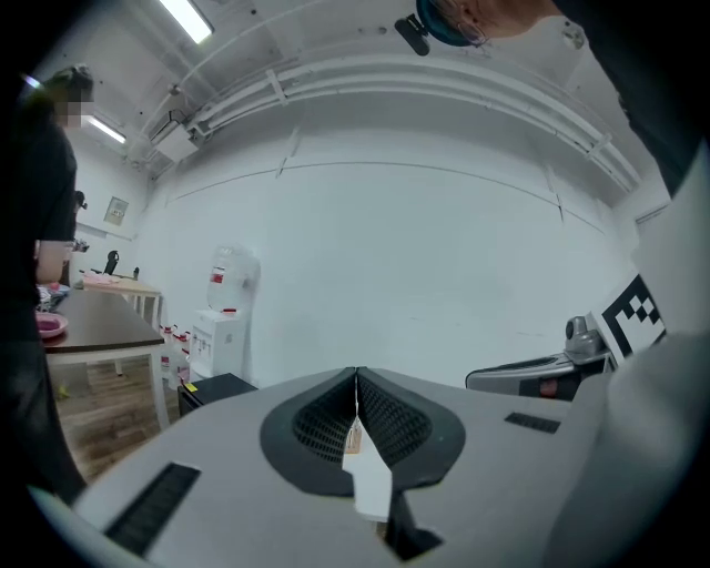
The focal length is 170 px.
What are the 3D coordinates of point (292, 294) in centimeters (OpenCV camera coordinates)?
(-42.1, 6.4, 108.2)

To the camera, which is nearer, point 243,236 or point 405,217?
point 405,217

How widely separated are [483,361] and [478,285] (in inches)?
18.42

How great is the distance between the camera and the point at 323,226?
110.7cm

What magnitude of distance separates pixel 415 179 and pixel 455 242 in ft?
1.76

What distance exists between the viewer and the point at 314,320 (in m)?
1.03

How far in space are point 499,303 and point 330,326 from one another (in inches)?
42.40

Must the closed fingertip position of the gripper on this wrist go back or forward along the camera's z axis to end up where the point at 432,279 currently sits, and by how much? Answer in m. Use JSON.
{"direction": "forward", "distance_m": 0.834}

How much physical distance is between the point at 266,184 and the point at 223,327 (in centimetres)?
123.6

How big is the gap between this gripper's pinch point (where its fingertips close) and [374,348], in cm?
90.6

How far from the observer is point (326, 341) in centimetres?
100.4

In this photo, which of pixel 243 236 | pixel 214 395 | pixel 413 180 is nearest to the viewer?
pixel 214 395

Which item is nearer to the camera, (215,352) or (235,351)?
(215,352)

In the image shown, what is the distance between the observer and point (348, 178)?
3.703ft

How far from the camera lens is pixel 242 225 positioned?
1.25 metres

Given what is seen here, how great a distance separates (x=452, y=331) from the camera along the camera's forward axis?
88.7cm

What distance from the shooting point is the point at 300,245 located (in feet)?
3.67

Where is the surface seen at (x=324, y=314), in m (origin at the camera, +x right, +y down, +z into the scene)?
(-0.191, 0.184, 1.027)

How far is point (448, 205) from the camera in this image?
978 mm

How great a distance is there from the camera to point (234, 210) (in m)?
1.30

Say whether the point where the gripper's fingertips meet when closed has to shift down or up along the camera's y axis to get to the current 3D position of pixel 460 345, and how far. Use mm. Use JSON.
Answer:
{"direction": "down", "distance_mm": 306}

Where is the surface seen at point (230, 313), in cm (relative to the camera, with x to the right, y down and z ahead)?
(-86.4, 19.6, 99.6)

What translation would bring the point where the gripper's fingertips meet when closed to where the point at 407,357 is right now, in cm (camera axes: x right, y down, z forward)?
(29.9, 37.3, 80.1)

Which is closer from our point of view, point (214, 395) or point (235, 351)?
point (214, 395)

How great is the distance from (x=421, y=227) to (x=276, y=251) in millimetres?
1010

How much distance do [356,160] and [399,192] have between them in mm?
468

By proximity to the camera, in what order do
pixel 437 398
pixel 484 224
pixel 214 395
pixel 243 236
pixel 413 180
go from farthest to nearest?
pixel 243 236, pixel 413 180, pixel 484 224, pixel 214 395, pixel 437 398
